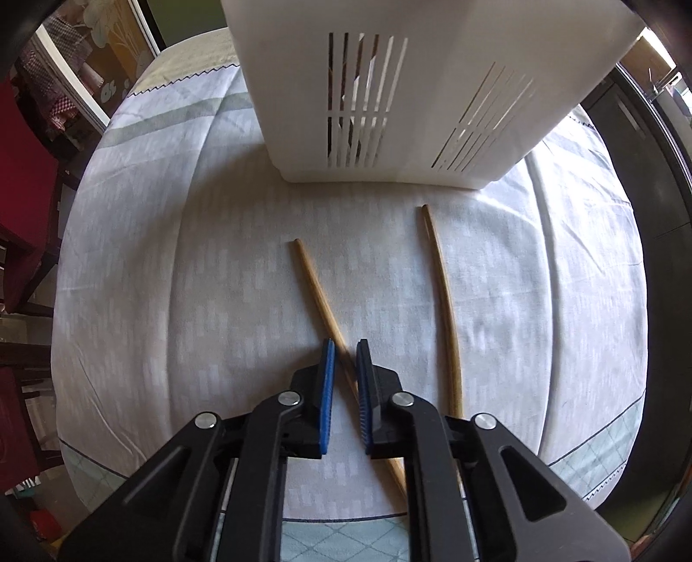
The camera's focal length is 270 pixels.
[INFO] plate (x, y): no plate in this image
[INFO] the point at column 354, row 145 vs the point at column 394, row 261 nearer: the point at column 354, row 145
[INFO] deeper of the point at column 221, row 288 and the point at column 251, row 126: the point at column 251, row 126
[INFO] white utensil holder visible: 1
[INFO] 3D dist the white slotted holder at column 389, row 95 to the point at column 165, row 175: 0.155m
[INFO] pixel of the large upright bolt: no large upright bolt in view
